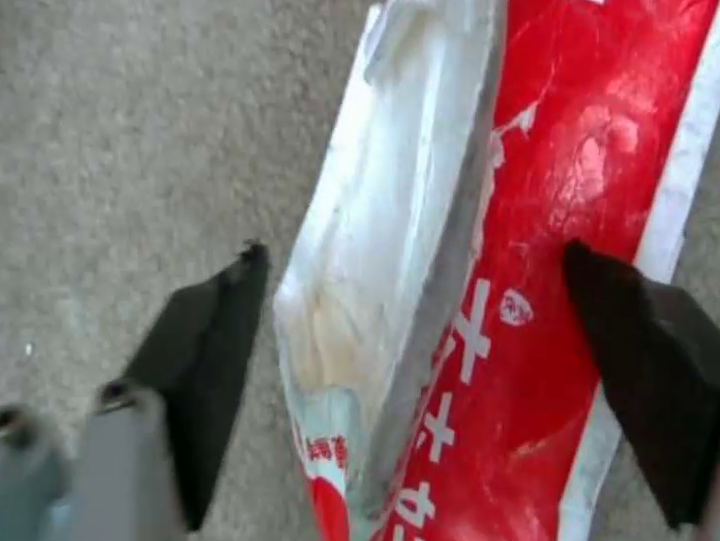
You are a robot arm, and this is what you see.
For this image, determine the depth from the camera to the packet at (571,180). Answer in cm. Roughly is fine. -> 12 centimetres
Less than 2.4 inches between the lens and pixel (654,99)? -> no
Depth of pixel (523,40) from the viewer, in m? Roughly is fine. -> 0.12 metres
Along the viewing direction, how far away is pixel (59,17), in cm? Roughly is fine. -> 16 centimetres
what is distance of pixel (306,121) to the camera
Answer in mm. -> 141 millimetres
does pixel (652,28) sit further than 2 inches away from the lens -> yes
